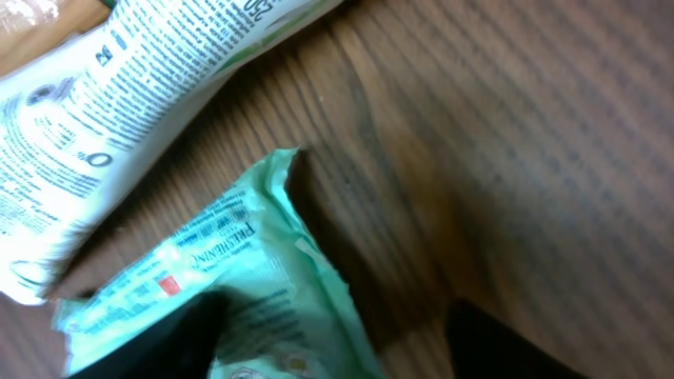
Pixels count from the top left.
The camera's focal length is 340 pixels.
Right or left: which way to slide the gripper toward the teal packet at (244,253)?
left
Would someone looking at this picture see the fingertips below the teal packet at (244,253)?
yes
